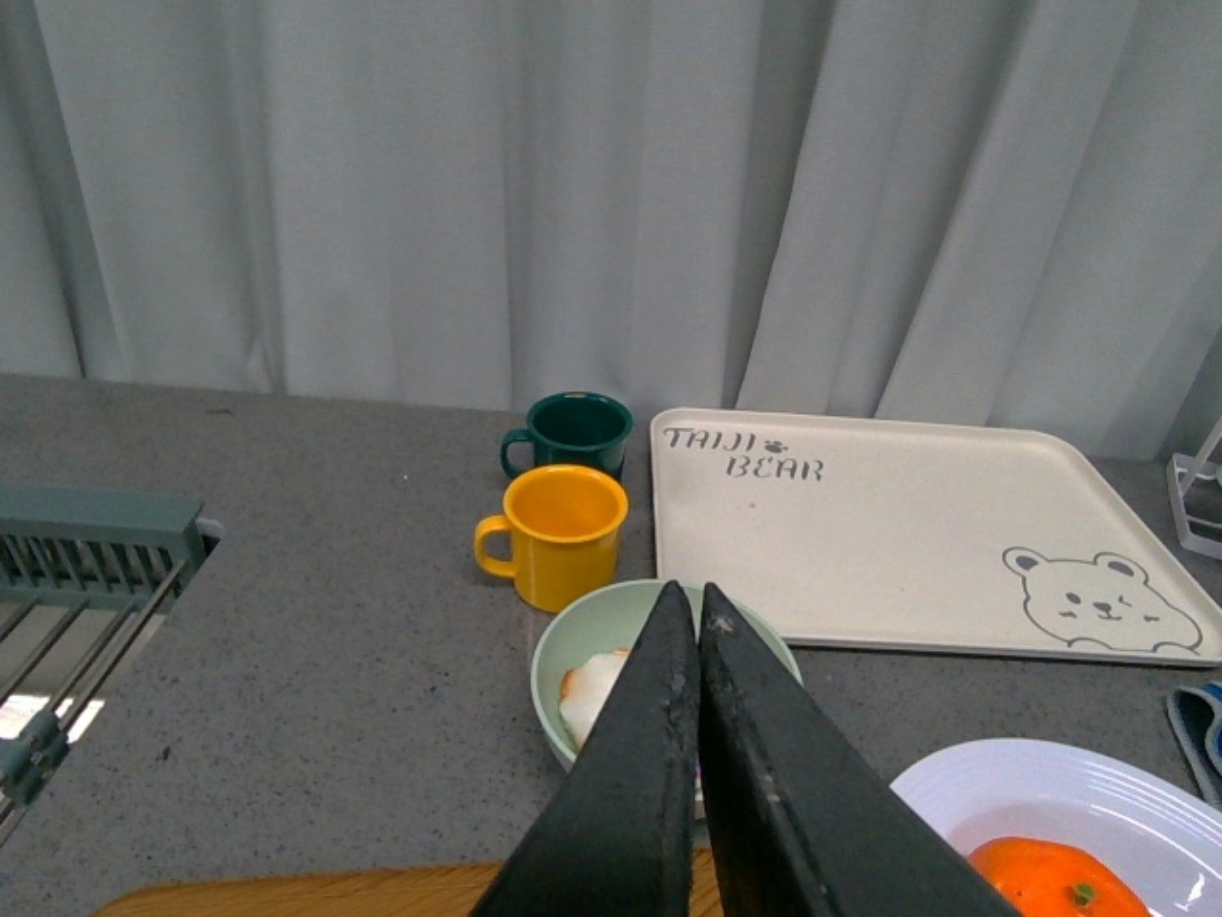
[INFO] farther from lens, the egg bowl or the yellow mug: The yellow mug
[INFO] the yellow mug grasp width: 84 mm
